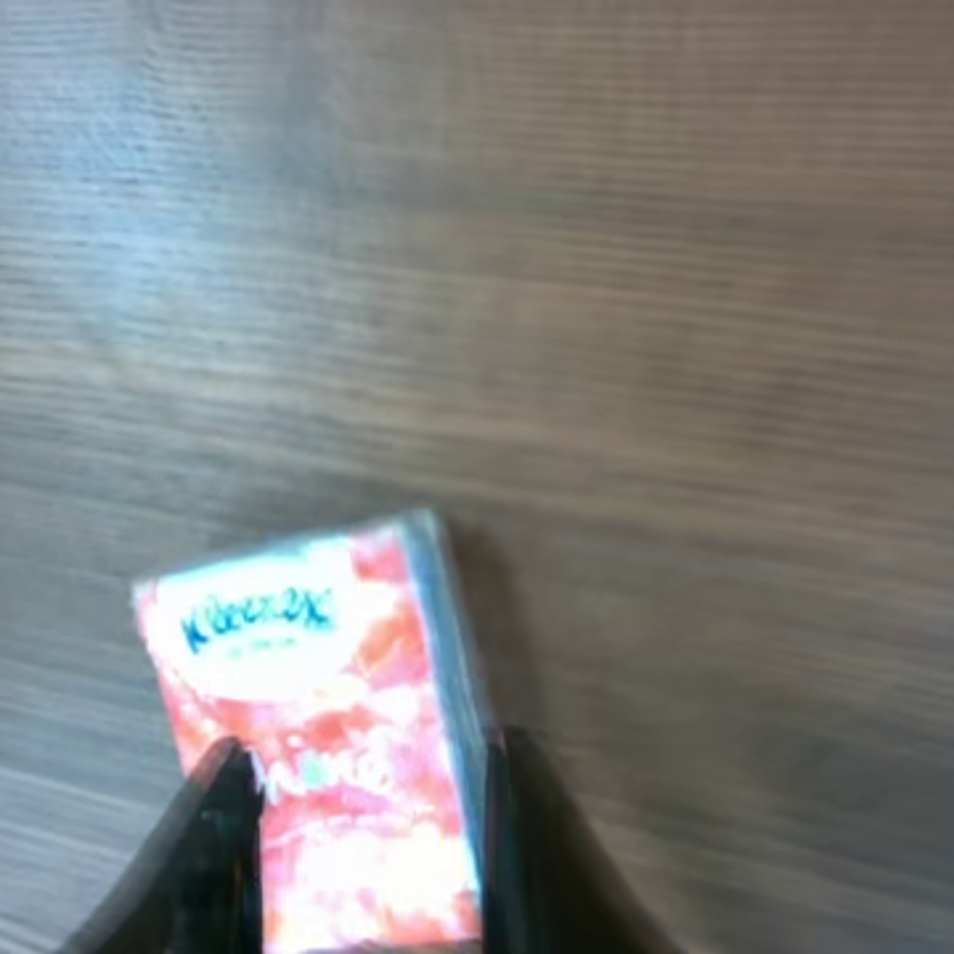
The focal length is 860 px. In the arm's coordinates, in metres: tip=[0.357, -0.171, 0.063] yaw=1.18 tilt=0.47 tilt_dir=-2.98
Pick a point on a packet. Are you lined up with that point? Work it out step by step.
Packet: at (306, 645)
Spot straight below the gripper: (484, 632)
Offset right in the picture ≈ -0.017 m
Offset up in the picture ≈ 0.009 m
Picture right, in the arm's axes = (cos(yaw), sin(yaw)) = (cos(1.18), sin(1.18)) = (0.381, 0.925)
Picture up, in the arm's axes = (-sin(yaw), cos(yaw)) = (-0.925, 0.381)
Move = offset right × picture right + offset up × picture up = -0.017 × (0.381, 0.925) + 0.009 × (-0.925, 0.381) = (-0.015, -0.012) m
Target = tip + move = (0.357, -0.171) + (-0.015, -0.012) = (0.342, -0.183) m
Distance to move = √((-0.015)² + (-0.012)²) = 0.019 m
Lined up (within 0.02 m)? 0.019 < 0.02, so yes
